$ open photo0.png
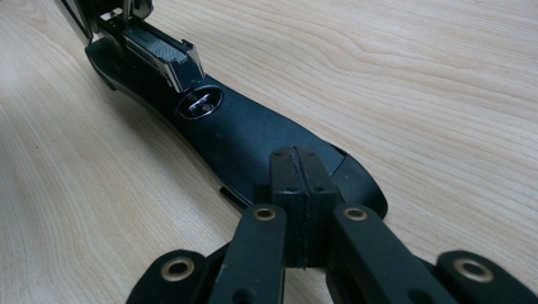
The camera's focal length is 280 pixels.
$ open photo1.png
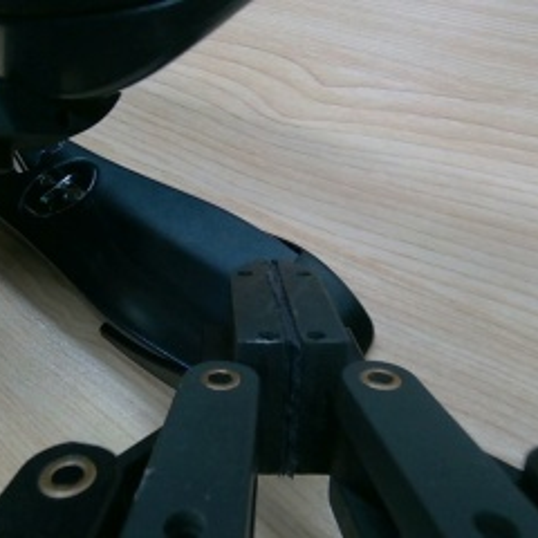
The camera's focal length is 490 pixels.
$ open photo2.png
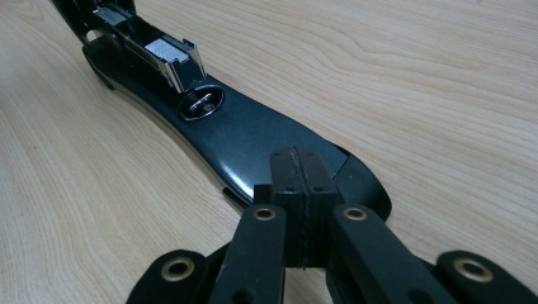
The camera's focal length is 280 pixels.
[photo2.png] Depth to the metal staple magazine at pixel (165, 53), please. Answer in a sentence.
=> Its depth is about 13.9 cm.
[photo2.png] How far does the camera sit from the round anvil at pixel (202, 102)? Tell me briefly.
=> 15.3 cm from the camera.
